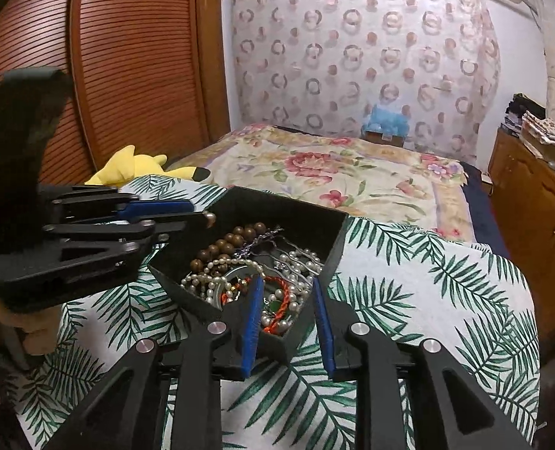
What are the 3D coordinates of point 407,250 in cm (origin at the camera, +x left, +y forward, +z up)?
(-14.4, 23.7, -2.9)

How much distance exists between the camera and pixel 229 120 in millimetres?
2297

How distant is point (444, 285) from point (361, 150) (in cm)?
110.9

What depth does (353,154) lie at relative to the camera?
114.2cm

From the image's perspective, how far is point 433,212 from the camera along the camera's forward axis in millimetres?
743

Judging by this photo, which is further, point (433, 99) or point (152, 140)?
point (433, 99)

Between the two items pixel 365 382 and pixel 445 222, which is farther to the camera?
pixel 445 222

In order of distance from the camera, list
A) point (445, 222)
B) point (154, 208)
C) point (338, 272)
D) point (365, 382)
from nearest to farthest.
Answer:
point (365, 382) < point (154, 208) < point (338, 272) < point (445, 222)

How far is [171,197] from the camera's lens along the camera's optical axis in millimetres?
360

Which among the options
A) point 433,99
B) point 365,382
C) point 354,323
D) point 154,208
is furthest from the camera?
point 433,99

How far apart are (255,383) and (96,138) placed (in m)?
1.034

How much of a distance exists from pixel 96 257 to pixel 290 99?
217.1 cm

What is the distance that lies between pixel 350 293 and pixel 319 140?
124.5cm

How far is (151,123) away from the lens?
0.964 meters

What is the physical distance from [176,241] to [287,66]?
2.081 m

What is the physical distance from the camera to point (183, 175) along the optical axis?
2.473 feet

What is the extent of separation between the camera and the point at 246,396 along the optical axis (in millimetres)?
141

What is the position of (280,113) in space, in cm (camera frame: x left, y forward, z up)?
(-1.7, 205.3, 103.9)

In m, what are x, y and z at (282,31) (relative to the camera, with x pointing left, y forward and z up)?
(-0.017, 1.535, 1.654)

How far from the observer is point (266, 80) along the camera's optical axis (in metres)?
1.892

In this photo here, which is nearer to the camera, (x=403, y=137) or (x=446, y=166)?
(x=446, y=166)

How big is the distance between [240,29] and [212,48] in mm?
329

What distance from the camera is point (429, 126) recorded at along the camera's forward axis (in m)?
1.505
